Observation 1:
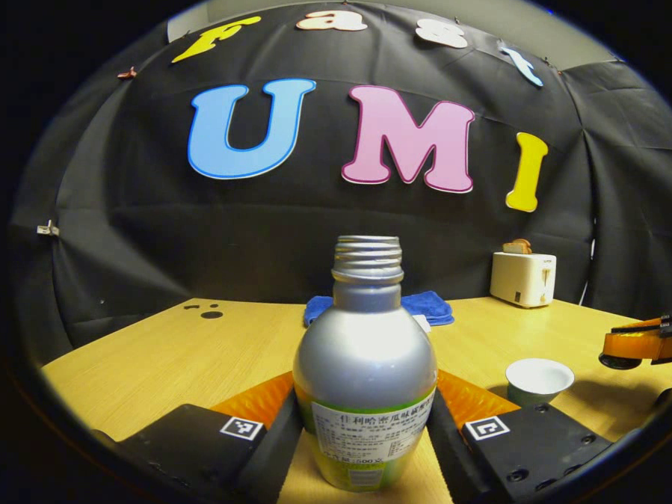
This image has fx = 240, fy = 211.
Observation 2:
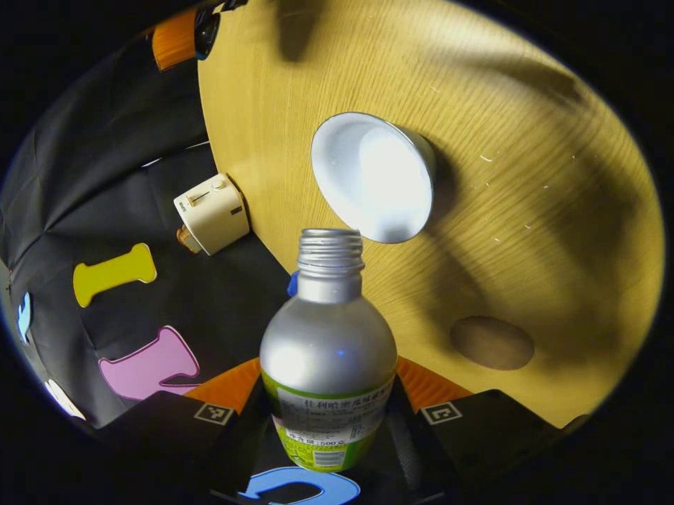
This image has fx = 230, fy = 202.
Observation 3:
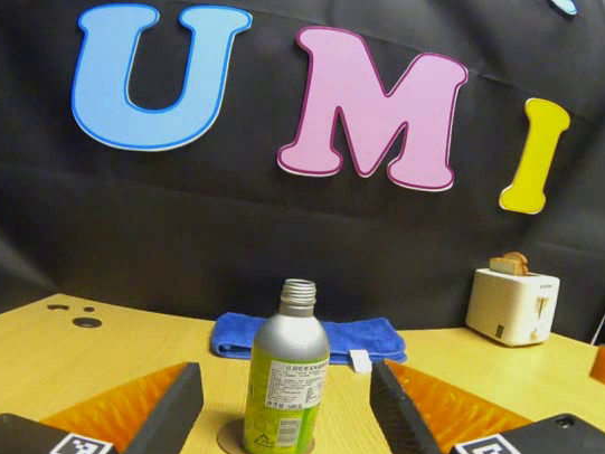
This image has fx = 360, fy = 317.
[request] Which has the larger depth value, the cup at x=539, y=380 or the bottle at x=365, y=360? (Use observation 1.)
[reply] The cup.
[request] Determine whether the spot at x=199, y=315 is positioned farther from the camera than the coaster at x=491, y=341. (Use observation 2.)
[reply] Yes.
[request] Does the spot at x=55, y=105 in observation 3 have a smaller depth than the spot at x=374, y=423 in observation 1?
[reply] No.
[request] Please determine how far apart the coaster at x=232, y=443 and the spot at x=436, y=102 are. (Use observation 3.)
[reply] Approximately 669 millimeters.
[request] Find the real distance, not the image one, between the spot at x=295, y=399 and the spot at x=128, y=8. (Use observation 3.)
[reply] Approximately 727 millimeters.
